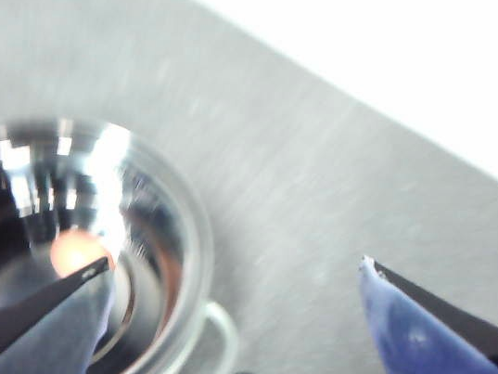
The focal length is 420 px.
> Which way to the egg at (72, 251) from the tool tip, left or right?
left
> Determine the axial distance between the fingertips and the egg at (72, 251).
0.221m
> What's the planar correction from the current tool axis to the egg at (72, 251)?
0.150m to the left / 0.122m down
